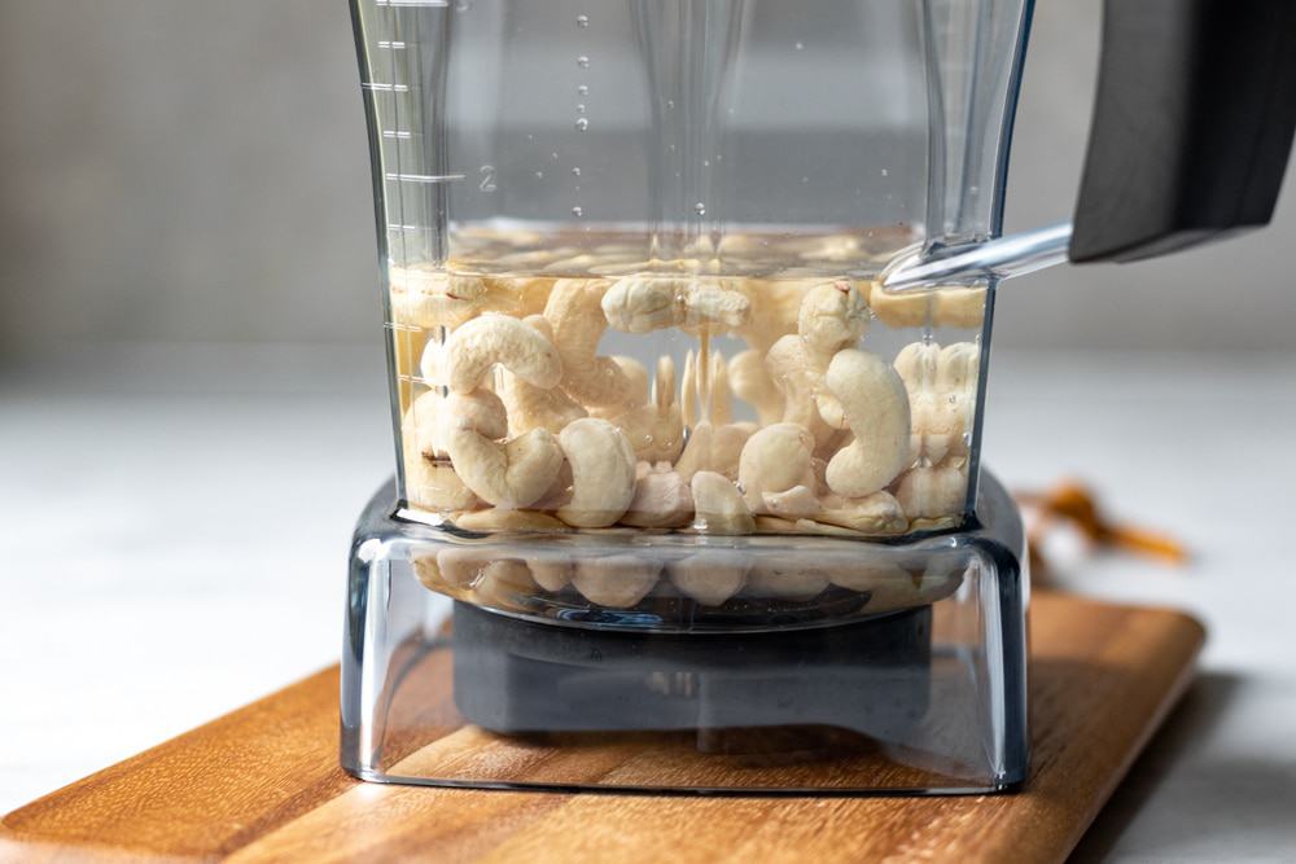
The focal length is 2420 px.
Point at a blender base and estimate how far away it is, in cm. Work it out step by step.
Pixel: (690, 683)
Opposite edges: (342, 683), (1021, 683)
Apparent span = 1021 - 342 = 679 px
Physical span ≈ 13.4 cm
Depth = focal length * physical span / apparent span = 2420 * 13.4 / 679 = 47.8 cm
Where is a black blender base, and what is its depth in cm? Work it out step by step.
Pixel: (694, 680)
Opposite edges: (456, 676), (927, 680)
Apparent span = sqrt((927 - 456)^2 + (680 - 676)^2) = 471 px
Physical span ≈ 9.2 cm
Depth = focal length * physical span / apparent span = 2420 * 9.2 / 471 = 47.3 cm
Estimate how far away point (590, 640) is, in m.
0.48
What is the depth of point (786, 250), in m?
0.47
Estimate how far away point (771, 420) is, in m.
0.48
